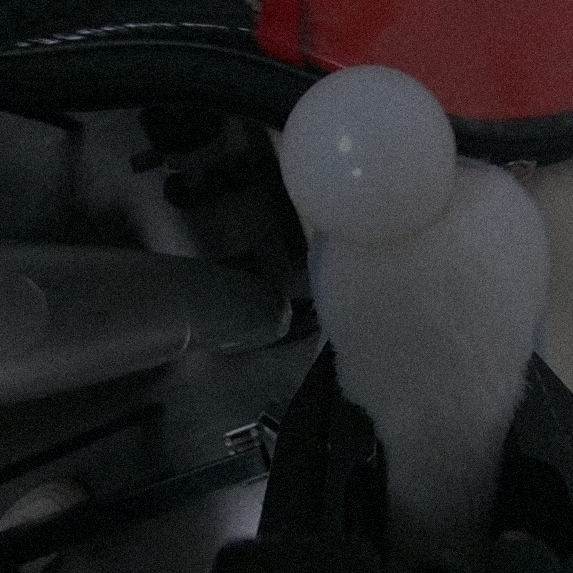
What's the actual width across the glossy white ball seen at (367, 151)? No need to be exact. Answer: 22 mm
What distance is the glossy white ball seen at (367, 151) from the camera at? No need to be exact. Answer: 58 mm
